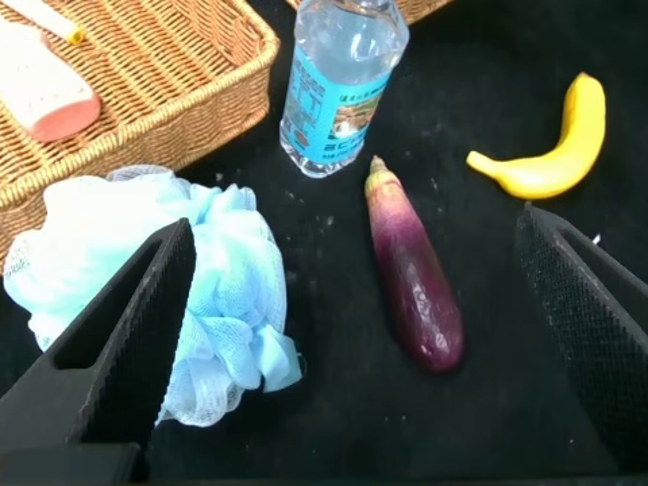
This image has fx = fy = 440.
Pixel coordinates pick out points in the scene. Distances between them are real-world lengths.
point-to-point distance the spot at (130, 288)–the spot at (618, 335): 9.8 cm
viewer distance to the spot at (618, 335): 8.2 cm
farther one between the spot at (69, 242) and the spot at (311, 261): the spot at (311, 261)
